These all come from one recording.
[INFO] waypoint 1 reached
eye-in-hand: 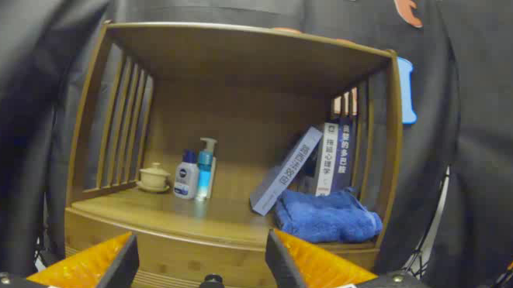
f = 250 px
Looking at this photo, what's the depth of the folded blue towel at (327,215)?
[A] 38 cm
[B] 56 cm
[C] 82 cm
[A]
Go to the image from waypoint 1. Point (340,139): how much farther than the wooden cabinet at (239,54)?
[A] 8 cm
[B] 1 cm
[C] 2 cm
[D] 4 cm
[A]
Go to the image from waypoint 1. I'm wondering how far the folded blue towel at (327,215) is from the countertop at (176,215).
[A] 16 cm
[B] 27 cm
[B]
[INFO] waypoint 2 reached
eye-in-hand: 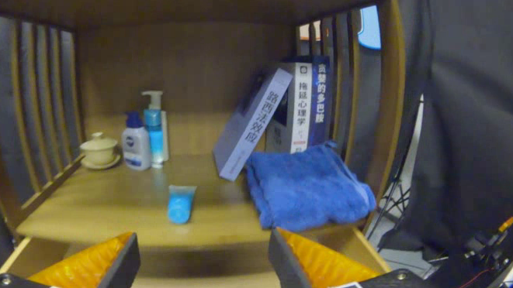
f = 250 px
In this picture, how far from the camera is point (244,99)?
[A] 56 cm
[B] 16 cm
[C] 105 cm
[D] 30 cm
[A]
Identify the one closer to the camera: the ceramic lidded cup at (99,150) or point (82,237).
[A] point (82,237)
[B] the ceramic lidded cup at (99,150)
[A]
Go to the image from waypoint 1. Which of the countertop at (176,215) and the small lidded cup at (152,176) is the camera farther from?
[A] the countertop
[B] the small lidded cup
[B]
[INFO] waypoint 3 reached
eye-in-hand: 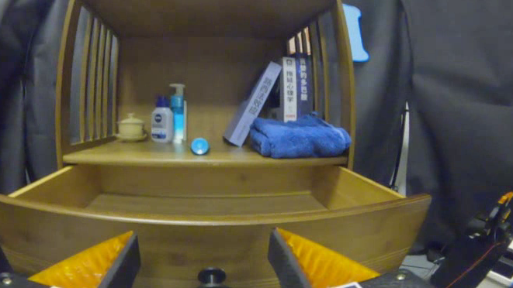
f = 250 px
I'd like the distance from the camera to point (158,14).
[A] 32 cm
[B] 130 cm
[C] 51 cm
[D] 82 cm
[C]
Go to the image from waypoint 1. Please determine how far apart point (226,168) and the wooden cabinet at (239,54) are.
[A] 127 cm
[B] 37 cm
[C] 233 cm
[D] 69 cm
[B]
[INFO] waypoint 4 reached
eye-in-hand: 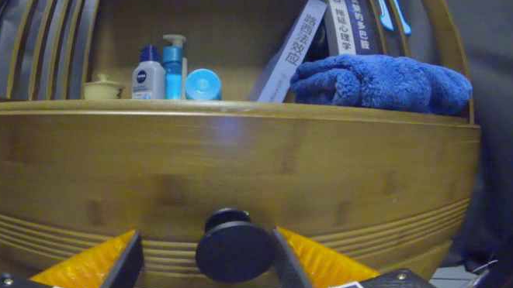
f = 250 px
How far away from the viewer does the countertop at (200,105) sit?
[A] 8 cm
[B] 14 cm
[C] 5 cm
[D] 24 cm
[B]
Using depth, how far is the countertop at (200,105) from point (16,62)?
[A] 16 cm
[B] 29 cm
[B]
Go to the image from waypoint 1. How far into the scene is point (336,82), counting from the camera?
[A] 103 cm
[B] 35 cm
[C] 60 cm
[C]
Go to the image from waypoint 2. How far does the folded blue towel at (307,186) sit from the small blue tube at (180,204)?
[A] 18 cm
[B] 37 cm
[A]
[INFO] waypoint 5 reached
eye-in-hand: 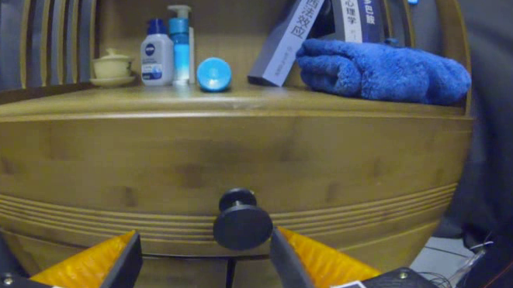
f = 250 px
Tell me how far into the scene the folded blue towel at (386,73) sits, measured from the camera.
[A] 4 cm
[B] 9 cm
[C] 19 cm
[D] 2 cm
[C]
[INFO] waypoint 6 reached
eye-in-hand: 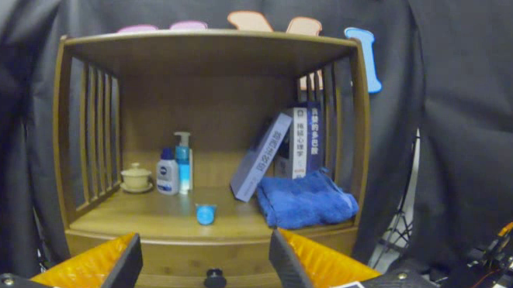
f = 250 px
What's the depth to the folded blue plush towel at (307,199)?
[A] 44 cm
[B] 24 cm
[A]
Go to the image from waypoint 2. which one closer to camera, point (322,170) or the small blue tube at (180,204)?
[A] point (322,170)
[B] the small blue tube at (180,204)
[B]
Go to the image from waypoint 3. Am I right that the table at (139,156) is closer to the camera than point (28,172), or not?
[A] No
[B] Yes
[B]
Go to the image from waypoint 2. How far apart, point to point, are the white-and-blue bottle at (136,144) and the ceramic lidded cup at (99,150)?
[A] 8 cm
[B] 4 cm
[A]
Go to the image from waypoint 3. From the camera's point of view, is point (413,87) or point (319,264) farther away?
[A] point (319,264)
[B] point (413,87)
[B]
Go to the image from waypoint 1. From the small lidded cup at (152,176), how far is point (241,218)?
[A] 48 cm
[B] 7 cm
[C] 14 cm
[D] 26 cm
[D]
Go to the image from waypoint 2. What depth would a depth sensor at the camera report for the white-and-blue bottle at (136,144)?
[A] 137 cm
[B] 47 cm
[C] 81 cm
[B]
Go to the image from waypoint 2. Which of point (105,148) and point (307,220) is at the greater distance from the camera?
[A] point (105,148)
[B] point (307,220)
[A]
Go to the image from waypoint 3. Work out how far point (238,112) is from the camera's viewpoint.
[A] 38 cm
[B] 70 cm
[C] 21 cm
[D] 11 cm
[B]
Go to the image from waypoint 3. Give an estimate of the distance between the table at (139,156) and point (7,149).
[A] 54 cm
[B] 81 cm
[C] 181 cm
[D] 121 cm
[A]
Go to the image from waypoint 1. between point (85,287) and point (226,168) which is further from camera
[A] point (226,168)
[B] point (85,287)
[A]
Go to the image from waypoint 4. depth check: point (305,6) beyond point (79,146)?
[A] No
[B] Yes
[B]
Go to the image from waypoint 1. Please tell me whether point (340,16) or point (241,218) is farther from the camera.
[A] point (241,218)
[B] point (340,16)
[B]
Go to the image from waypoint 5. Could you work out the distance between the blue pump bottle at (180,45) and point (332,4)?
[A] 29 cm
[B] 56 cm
[A]
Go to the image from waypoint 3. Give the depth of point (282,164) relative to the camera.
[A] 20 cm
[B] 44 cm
[B]
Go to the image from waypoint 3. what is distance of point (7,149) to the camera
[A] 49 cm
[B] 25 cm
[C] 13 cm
[A]
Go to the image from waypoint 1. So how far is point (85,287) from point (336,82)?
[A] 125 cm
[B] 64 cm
[B]
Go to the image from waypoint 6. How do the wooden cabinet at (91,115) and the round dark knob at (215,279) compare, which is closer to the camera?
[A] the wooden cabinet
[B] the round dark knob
[B]
